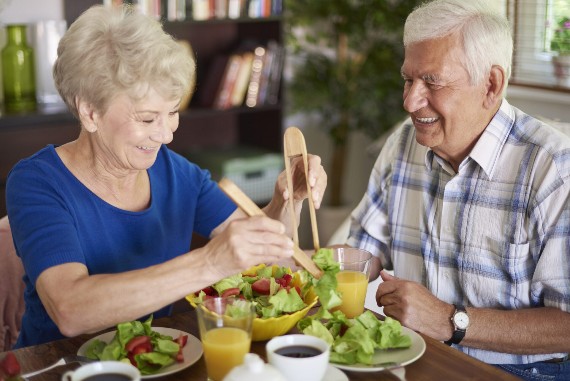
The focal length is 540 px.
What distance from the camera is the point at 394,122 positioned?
135 inches

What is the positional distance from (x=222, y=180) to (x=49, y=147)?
0.64 m

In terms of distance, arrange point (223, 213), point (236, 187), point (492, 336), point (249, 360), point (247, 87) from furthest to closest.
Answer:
1. point (247, 87)
2. point (223, 213)
3. point (492, 336)
4. point (236, 187)
5. point (249, 360)

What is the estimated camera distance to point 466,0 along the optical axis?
1.43 m

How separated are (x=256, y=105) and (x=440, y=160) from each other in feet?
6.17

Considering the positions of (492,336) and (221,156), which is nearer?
(492,336)

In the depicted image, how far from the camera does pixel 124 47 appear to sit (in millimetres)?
1248

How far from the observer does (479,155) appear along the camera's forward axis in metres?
1.43

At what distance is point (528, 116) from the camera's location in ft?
4.93

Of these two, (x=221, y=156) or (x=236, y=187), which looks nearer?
(x=236, y=187)

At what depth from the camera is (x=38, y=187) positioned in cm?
126

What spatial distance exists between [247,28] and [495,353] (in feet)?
8.48

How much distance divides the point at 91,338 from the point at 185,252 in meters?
0.53

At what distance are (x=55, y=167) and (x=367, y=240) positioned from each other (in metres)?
0.94

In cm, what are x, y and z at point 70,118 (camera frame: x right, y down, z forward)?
(-104, -35, 260)

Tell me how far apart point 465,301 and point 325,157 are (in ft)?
8.71

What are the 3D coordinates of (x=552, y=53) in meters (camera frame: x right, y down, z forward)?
(1.28, -0.65, 2.57)

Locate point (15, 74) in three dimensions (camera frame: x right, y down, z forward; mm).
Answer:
(-1289, -555, 2570)

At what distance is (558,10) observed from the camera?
98.3 inches

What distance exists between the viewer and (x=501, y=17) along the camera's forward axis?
1445 mm

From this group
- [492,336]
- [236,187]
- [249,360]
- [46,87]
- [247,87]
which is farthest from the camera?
[247,87]

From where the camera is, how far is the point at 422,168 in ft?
5.30

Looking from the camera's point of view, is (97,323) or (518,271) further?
(518,271)
